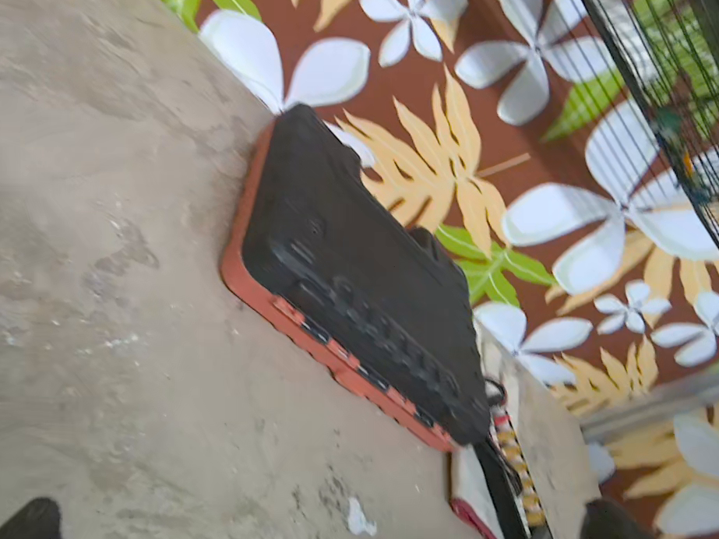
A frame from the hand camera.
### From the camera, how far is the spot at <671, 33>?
48.9 cm

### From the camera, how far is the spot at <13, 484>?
20.8 cm

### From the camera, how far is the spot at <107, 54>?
36.0 cm

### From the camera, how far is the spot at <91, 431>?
24.2 cm

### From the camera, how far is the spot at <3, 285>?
23.5 cm

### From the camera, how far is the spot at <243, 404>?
32.4 cm

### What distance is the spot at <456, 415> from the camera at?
43.0 cm

